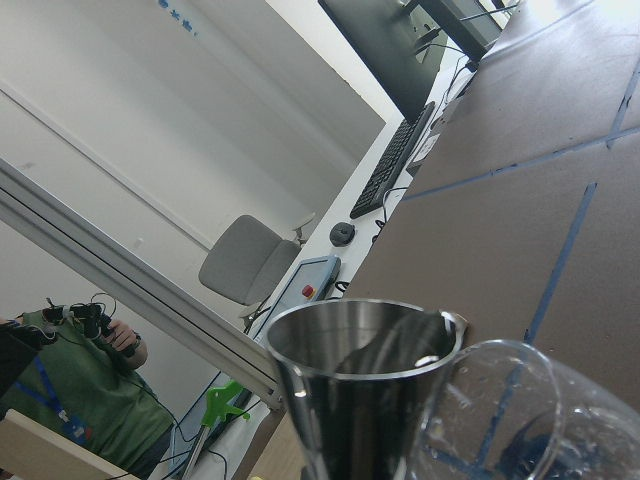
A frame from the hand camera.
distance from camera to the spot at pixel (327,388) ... 164 mm
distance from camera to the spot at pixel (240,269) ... 2180 mm
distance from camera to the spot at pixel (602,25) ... 697 mm
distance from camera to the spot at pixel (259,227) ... 2306 mm
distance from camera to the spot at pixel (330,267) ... 1127 mm
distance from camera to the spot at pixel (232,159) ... 2767 mm
